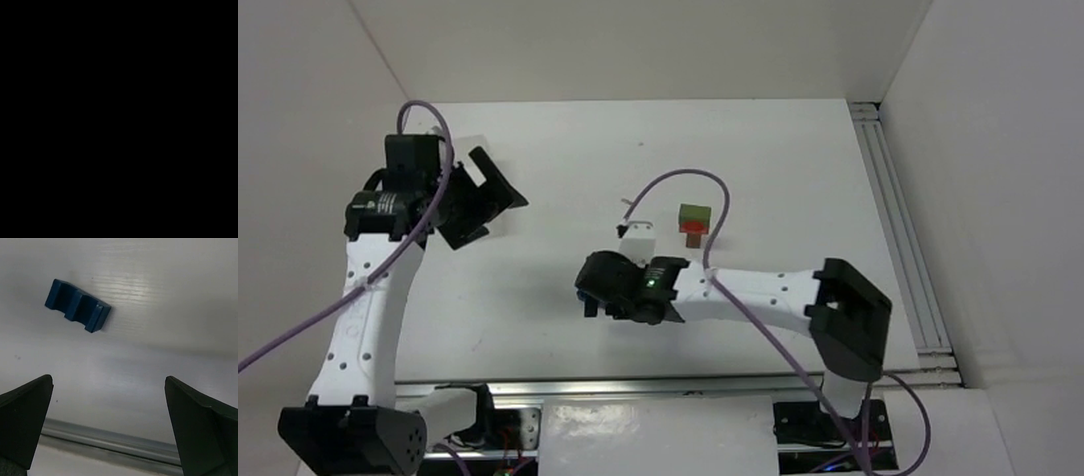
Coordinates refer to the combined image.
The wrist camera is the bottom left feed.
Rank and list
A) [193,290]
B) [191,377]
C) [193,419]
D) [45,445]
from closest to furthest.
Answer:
[193,419] → [193,290] → [191,377] → [45,445]

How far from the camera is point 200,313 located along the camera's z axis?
0.198m

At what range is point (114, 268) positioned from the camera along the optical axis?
0.671 ft

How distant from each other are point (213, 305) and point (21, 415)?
18.9 centimetres

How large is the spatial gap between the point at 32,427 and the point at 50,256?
0.609ft

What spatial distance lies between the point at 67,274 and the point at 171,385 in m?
0.166

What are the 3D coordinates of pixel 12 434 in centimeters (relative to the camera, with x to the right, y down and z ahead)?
(-5.2, 3.8, 9.4)

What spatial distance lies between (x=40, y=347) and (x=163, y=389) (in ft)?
0.522

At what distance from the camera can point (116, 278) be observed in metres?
0.207

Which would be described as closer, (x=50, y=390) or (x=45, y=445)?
(x=50, y=390)

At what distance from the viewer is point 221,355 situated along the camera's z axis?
20.3 cm

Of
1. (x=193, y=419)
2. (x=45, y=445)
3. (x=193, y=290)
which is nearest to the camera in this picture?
(x=193, y=419)

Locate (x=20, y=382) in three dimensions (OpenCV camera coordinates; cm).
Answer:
(-13.6, 3.5, 26.7)

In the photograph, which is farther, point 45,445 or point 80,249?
point 45,445

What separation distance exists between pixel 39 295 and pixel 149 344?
0.463ft

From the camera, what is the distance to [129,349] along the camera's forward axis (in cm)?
22.3

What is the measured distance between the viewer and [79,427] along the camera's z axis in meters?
0.264

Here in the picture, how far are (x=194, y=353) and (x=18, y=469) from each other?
18.2 cm

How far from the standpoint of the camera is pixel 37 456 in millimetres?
280

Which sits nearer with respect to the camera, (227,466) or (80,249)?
(227,466)

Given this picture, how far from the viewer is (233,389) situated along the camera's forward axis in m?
0.209

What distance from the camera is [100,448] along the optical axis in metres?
0.265

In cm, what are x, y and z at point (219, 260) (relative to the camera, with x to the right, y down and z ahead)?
(9.4, -9.0, 18.3)
